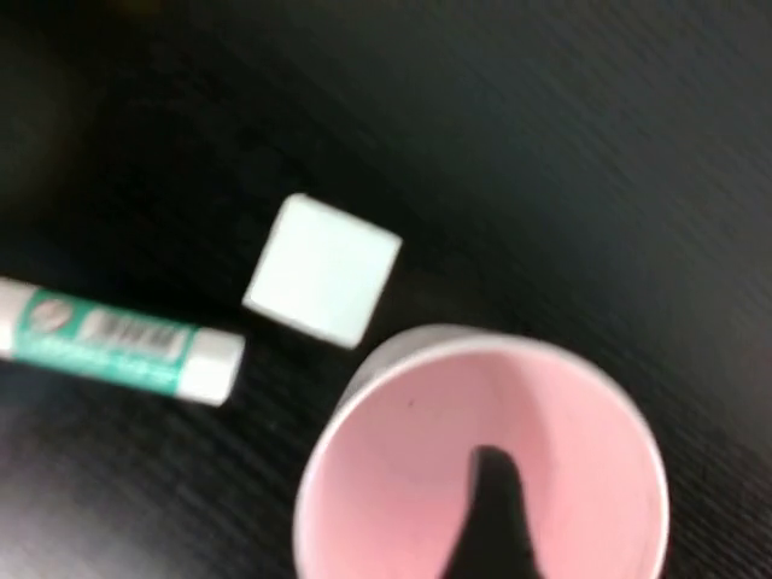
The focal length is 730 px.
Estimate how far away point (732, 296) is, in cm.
24.3
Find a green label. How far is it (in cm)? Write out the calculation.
Pixel: (65, 332)
Edges: (94, 377), (111, 308)
Apparent span = sqrt((111 - 94)^2 + (377 - 308)^2) = 71 px
Physical span: about 2.2 cm
Distance from the camera = focal length * physical span / apparent span = 730 * 2.2 / 71 = 22.6 cm
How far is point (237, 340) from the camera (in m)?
0.24
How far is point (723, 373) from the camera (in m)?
0.25
